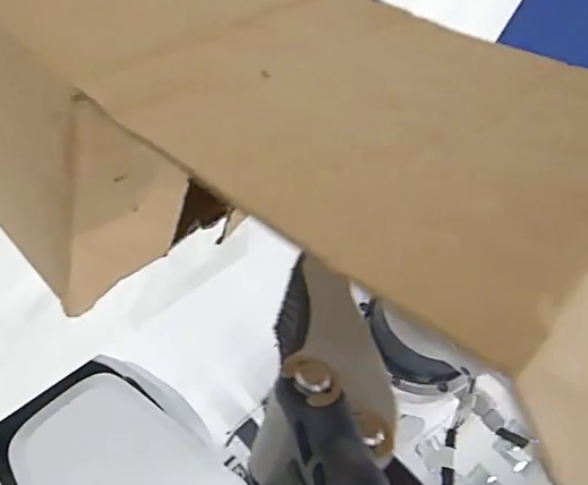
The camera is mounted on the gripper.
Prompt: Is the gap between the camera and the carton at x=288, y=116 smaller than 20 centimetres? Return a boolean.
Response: True

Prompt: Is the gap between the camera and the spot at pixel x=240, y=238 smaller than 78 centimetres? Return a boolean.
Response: True

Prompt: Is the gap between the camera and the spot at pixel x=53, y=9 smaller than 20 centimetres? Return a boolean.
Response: True

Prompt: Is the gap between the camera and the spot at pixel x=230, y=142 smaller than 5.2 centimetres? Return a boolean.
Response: False

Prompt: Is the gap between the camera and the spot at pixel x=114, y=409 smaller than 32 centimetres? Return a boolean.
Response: False

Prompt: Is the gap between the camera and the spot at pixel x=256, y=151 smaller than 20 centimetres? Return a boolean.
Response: True

